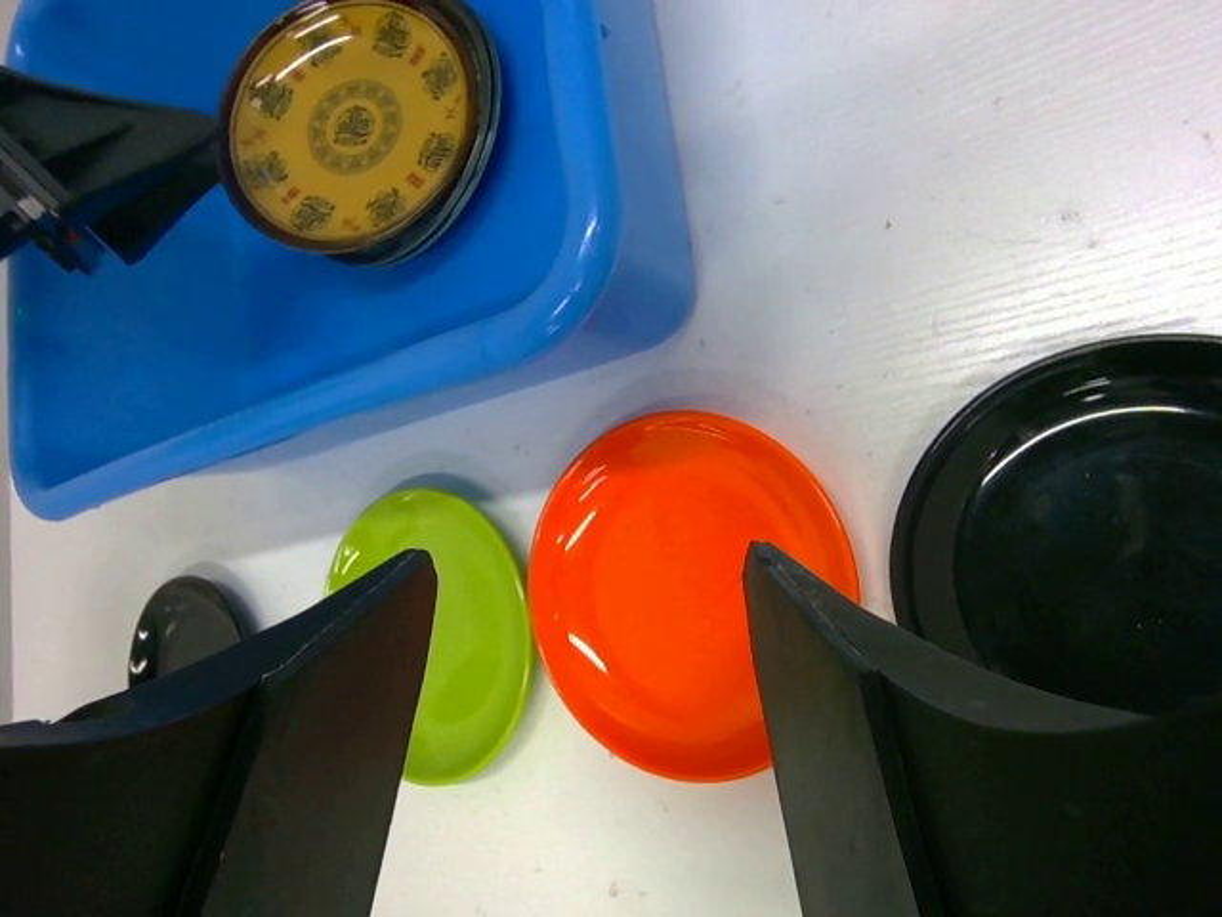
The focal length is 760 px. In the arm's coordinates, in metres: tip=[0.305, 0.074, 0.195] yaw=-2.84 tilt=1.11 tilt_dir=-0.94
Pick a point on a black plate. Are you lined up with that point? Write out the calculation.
Black plate: at (1058, 535)
Where the gripper would land if it went straight down: (843, 563)
Error right in the picture ≈ 0.074 m
Error up in the picture ≈ 0.007 m
Picture right, in the arm's axes = (cos(yaw), sin(yaw)) = (cos(-2.84), sin(-2.84)) = (-0.955, -0.297)
Picture up, in the arm's axes = (-sin(yaw), cos(yaw)) = (0.297, -0.955)
Move = error right * picture right + error up * picture up = 0.074 * (-0.955, -0.297) + 0.007 * (0.297, -0.955) = (-0.069, -0.029) m
Target = tip + move = (0.305, 0.074) + (-0.069, -0.029) = (0.236, 0.045) m
Distance to move = sqrt((-0.069)^2 + (-0.029)^2) = 0.075 m
Lined up (within 0.02 m)? 0.075 >= 0.02, so no
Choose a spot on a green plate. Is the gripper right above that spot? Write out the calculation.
Green plate: at (478, 677)
Where the gripper would land if it went straight down: (843, 563)
Error right in the picture ≈ -0.184 m
Error up in the picture ≈ -0.054 m
Picture right, in the arm's axes = (cos(yaw), sin(yaw)) = (cos(-2.84), sin(-2.84)) = (-0.955, -0.297)
Picture up, in the arm's axes = (-sin(yaw), cos(yaw)) = (0.297, -0.955)
Move = error right * picture right + error up * picture up = -0.184 * (-0.955, -0.297) + (-0.054) * (0.297, -0.955) = (0.160, 0.106) m
Target = tip + move = (0.305, 0.074) + (0.160, 0.106) = (0.465, 0.180) m
Distance to move = sqrt(0.160^2 + 0.106^2) = 0.192 m
Lined up (within 0.02 m)? 0.192 >= 0.02, so no
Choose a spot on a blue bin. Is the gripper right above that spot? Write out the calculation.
Blue bin: at (163, 367)
Where the gripper would land if it went straight down: (843, 563)
Error right in the picture ≈ -0.391 m
Error up in the picture ≈ 0.125 m
Picture right, in the arm's axes = (cos(yaw), sin(yaw)) = (cos(-2.84), sin(-2.84)) = (-0.955, -0.297)
Picture up, in the arm's axes = (-sin(yaw), cos(yaw)) = (0.297, -0.955)
Move = error right * picture right + error up * picture up = -0.391 * (-0.955, -0.297) + 0.125 * (0.297, -0.955) = (0.411, -0.003) m
Target = tip + move = (0.305, 0.074) + (0.411, -0.003) = (0.716, 0.071) m
Distance to move = sqrt(0.411^2 + (-0.003)^2) = 0.411 m
Lined up (within 0.02 m)? 0.411 >= 0.02, so no
